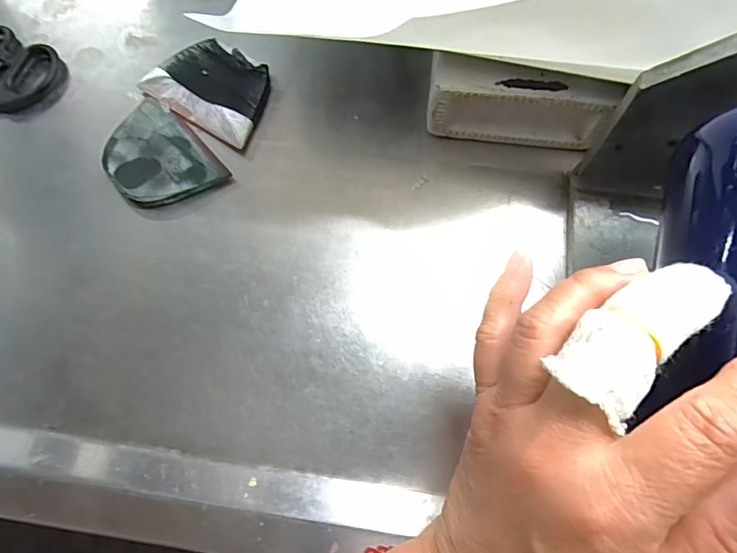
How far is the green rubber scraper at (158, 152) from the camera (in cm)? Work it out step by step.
Edges: (144, 97), (222, 185)
Actual size ≈ 7.6 cm
Size in pixels = √((222 - 144)² + (185 - 97)²) = 118 px
Focal length ≈ 500 px
Depth = focal length · actual size / size in pixels = 500 · 7.6 / 118 = 32.2 cm
